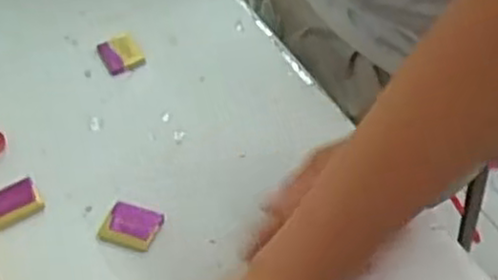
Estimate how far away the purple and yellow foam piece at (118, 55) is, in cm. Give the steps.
Opposite edges: (102, 62), (139, 47)
True size ≈ 3.6 cm
Size in pixels = √((139 - 102)² + (62 - 47)²) = 40 px
Focal length ≈ 730 px
Distance from the camera = focal length × true size / size in pixels = 730 × 3.6 / 40 = 65.7 cm
